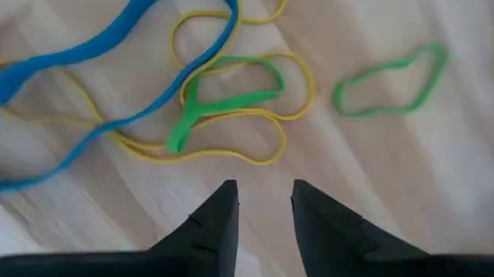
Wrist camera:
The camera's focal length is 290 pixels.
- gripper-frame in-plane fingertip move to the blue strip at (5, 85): 4.7 inches left, then 1.4 inches up
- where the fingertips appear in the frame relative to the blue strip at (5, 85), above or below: below
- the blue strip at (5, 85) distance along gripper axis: 1.5 inches
